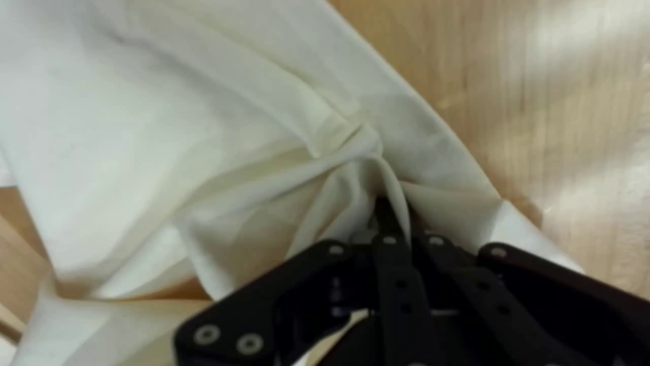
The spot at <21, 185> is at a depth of 17 centimetres.
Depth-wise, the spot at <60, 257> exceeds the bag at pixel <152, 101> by 4 centimetres.
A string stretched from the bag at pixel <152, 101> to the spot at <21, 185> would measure 8 centimetres.
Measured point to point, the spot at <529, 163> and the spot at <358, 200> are 8 centimetres apart.
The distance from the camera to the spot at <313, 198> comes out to 17 centimetres.
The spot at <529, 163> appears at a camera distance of 16 centimetres.
